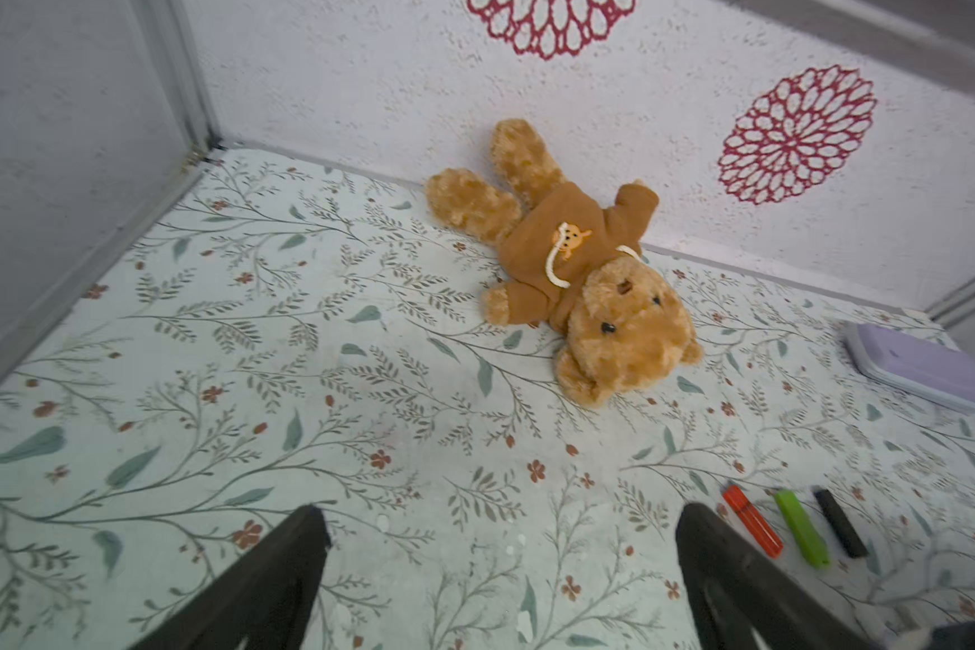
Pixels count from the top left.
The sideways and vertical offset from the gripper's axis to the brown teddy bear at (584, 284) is 0.072 m to the right and 0.058 m down.
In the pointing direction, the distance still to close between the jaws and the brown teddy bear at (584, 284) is 0.281 m.
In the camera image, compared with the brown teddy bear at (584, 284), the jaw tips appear lower.
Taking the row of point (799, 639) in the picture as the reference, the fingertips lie above it.
